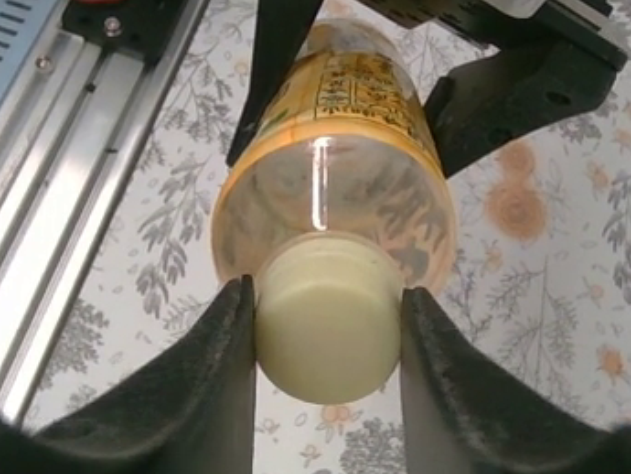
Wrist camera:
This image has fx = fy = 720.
- What's the distance to the pale yellow round screw cap at [326, 313] from the camera position?
a) 77 mm
b) 137 mm
- b
- Now find how far the surface at [534, 423] is from the pale yellow round screw cap at [326, 313].
a) 204 mm
b) 113 mm
c) 63 mm
- c
- Please give distance of the surface at [231, 244] from the surface at [353, 253].
a) 152 mm
b) 290 mm
c) 79 mm
d) 42 mm
- d
- What's the length of the vector from the surface at [289, 350] to the surface at [278, 370]?
- 5 mm
- How much is the distance from the surface at [125, 169] to the surface at [538, 53]?
a) 320 mm
b) 665 mm
- a
- Which would the camera see as farther away: the surface at [534, 423] or the surface at [289, 350]?
a) the surface at [289, 350]
b) the surface at [534, 423]
- a
- Between the surface at [231, 244] and the surface at [353, 253], which is nearer the lens?
a) the surface at [231, 244]
b) the surface at [353, 253]
- b
